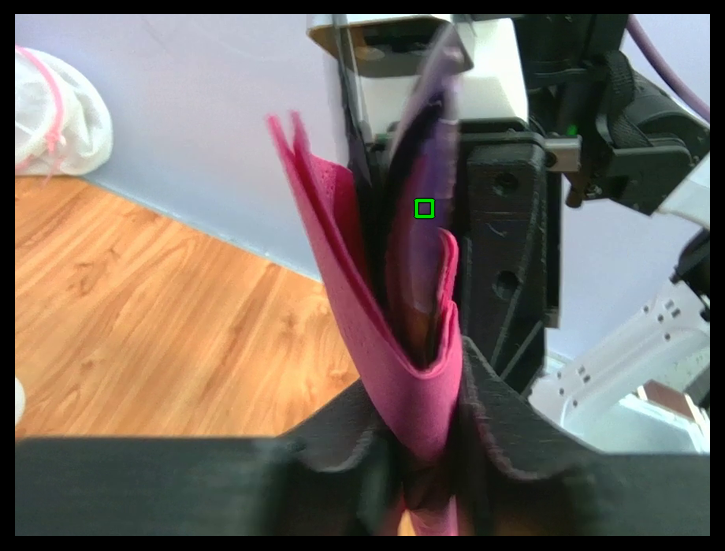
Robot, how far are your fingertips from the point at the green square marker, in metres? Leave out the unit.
0.071
